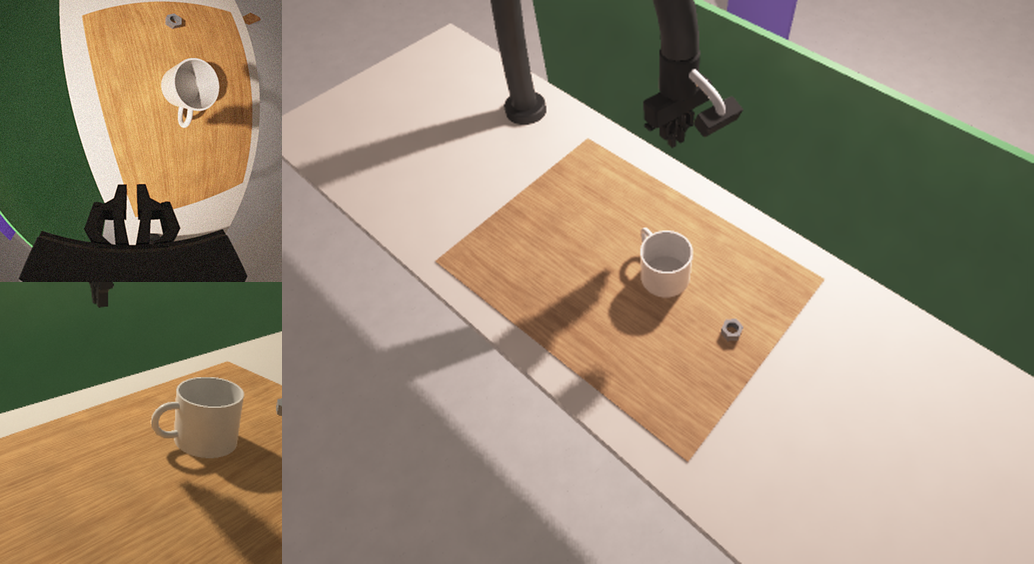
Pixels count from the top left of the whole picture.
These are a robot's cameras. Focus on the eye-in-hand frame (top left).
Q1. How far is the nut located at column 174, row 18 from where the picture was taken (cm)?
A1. It's roughly 19.6 cm from the lens.

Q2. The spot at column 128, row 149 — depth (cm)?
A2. 29.3 cm or so.

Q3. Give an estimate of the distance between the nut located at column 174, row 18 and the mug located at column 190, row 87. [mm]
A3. Roughly 170 mm.

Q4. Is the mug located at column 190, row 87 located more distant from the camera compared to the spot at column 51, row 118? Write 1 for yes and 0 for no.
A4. 0

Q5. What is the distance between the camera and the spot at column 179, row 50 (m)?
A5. Somewhere near 0.231 m.

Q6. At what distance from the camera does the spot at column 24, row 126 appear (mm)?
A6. Close to 353 mm.

